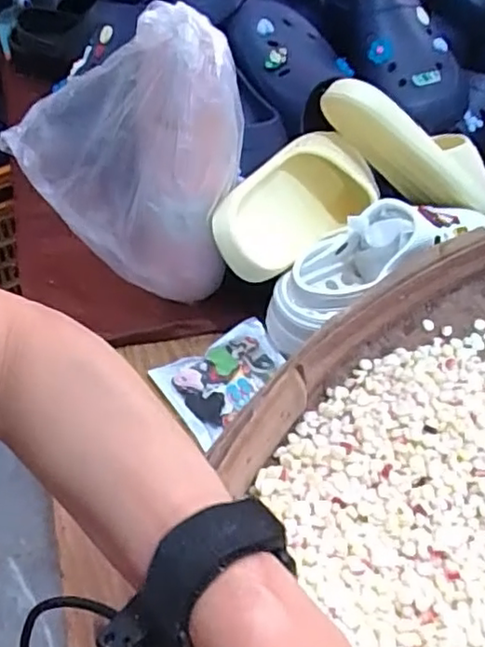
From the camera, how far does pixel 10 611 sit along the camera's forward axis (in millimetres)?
995

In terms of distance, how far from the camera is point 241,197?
56.1cm

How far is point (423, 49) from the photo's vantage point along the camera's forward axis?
0.753 metres

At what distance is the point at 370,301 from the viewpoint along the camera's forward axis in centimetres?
49.9

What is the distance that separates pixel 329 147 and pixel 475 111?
0.272 m

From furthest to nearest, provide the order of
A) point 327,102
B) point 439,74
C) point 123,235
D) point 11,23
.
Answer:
point 11,23 > point 439,74 > point 327,102 > point 123,235

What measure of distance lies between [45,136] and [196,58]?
14.2 centimetres

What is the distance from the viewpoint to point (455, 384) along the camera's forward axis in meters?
0.493

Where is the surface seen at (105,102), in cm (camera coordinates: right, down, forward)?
(-10.9, -17.4, 49.5)

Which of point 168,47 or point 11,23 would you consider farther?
point 11,23

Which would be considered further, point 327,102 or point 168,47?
point 327,102

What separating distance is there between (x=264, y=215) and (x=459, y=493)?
0.276m

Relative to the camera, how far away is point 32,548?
3.416 ft

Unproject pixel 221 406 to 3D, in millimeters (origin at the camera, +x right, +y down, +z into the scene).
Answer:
(-18, 69, 525)

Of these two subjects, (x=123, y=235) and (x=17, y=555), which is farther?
(x=17, y=555)

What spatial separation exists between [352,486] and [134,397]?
23.1 centimetres

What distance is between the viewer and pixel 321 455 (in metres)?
0.455

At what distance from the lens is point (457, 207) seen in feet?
2.110

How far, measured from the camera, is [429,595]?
390 millimetres

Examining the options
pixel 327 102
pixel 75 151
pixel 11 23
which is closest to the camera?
pixel 75 151

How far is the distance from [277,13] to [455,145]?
9.88 inches

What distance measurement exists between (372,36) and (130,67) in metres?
0.361

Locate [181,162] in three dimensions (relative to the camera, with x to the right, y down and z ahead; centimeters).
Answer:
(-4.9, -12.8, 50.2)
